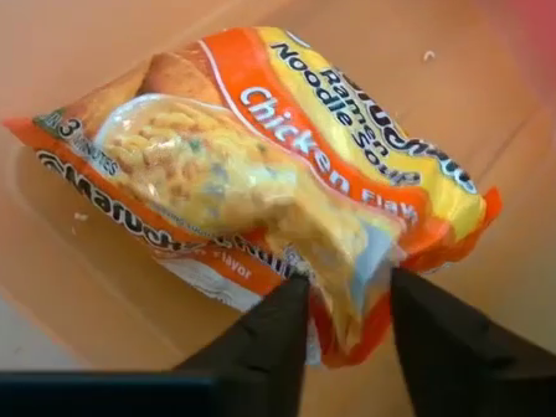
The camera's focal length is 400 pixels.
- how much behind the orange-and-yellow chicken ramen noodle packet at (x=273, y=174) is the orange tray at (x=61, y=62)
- by 5.7 centimeters
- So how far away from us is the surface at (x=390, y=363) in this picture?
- Looks like 18.7 centimeters.
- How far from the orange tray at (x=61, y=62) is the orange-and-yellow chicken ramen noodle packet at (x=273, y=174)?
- They're about 10.7 centimeters apart.
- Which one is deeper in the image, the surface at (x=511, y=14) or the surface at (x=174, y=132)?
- The surface at (x=511, y=14), by depth.
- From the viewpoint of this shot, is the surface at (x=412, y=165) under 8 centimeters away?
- No
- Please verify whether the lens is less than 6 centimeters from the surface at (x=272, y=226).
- No
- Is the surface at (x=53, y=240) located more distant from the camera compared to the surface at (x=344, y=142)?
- Yes
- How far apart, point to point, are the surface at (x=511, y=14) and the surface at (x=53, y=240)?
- Around 25.4 centimeters.
